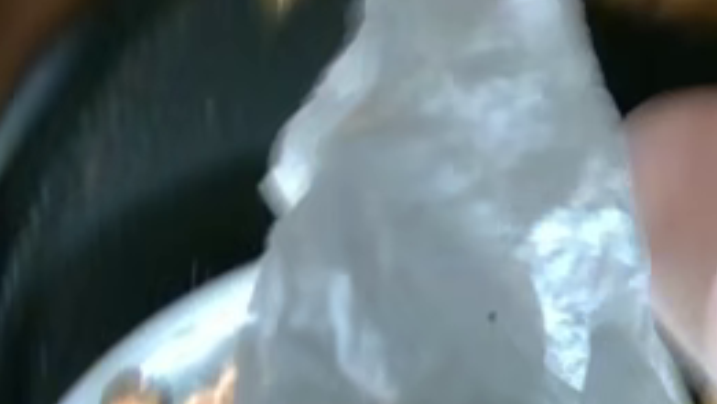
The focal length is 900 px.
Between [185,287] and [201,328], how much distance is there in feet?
0.05

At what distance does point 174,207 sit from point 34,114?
39 mm

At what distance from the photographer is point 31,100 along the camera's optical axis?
194 millimetres

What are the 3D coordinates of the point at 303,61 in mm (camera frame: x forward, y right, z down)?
(218, -12, -34)

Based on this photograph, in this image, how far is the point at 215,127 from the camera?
218 millimetres

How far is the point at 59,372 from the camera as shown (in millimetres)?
223

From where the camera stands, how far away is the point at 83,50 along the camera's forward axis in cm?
19.5

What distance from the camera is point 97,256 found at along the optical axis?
0.22 metres

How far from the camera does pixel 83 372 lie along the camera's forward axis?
224 mm

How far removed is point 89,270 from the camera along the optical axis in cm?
22.0

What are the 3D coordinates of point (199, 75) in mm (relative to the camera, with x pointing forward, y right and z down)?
(213, -35, -29)

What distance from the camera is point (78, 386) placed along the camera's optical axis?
0.21 metres
